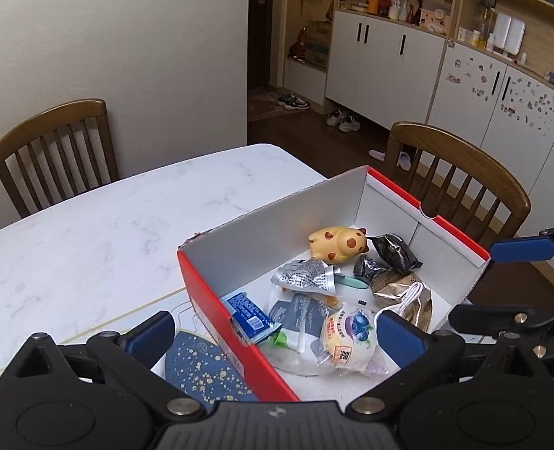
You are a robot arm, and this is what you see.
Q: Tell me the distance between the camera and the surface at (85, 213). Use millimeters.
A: Its depth is about 472 millimetres.
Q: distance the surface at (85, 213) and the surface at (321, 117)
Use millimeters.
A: ~2466 millimetres
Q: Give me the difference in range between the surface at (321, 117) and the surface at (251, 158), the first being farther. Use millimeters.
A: Looks like 2025 millimetres.
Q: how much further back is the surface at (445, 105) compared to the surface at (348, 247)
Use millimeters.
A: The surface at (445, 105) sits 1258 millimetres further back.
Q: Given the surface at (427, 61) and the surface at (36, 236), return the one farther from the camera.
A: The surface at (427, 61) is more distant.
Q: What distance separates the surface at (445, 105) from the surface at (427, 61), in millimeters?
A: The distance is about 304 millimetres.
